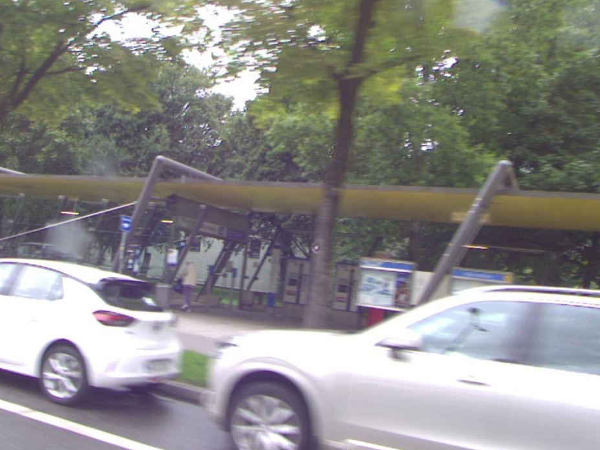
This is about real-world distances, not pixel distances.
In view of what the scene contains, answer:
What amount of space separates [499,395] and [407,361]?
2.15ft

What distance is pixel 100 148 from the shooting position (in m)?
33.4

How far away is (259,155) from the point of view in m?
36.1

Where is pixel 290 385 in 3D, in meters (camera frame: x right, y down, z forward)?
(-0.08, 1.26, 5.19)

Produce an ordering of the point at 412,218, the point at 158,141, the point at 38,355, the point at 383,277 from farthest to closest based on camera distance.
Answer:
the point at 158,141 > the point at 412,218 > the point at 383,277 > the point at 38,355

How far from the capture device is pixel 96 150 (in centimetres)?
3318

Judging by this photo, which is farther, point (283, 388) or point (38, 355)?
point (38, 355)

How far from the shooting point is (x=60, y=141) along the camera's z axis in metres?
28.7

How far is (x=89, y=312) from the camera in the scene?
6.44m

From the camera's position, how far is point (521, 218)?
17609 mm

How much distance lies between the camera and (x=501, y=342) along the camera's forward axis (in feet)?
15.3

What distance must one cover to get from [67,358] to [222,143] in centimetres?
3713

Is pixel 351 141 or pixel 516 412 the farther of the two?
pixel 351 141

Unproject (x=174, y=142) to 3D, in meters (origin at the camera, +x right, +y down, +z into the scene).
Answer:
(-8.09, -5.08, 40.75)

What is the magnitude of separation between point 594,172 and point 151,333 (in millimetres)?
16777

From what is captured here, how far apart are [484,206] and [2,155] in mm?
23387

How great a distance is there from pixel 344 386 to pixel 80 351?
115 inches

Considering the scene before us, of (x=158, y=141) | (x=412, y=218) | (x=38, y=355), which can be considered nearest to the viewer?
(x=38, y=355)

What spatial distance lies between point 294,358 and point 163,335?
252cm

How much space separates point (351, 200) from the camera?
17.6m

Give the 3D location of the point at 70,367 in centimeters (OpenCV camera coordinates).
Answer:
(-239, 142, 633)

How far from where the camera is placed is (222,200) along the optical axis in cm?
2021

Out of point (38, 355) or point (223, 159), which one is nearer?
point (38, 355)
